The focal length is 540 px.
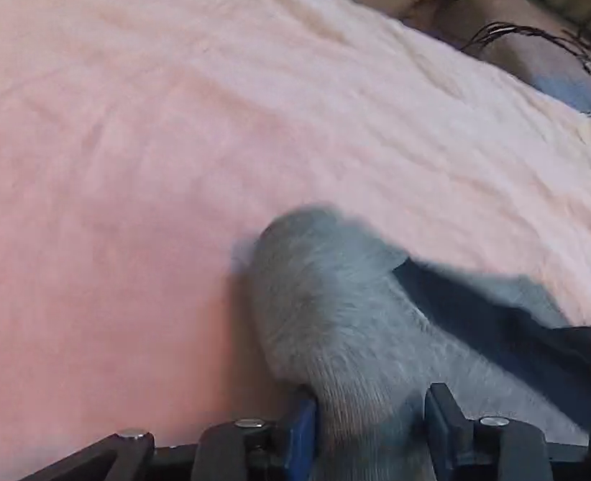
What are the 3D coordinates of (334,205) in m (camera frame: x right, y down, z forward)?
(0.020, -0.018, 0.281)

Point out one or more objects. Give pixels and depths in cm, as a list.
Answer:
- pink bedsheet (57, 135): 23.6 cm
- grey sock (338, 315): 16.5 cm

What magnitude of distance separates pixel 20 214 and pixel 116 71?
4.70 inches

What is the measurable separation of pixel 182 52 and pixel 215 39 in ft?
0.111

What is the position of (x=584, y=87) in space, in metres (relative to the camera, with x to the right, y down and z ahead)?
(0.481, -0.268, 0.791)

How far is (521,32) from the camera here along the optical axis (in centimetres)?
89.8

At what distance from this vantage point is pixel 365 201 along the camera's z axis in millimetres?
294

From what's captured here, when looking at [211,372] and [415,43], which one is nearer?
[211,372]

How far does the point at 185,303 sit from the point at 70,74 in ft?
0.503

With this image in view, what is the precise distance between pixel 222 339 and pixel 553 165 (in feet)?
1.161

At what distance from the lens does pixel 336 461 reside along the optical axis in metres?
0.130

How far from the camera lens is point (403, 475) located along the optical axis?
0.130 metres

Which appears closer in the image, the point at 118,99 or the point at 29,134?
the point at 29,134

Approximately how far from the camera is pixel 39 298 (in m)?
0.182

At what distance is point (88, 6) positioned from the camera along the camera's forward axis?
0.319 m

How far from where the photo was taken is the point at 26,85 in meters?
0.249

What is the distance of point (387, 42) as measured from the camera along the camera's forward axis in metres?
0.465

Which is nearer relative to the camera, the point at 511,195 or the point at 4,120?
the point at 4,120
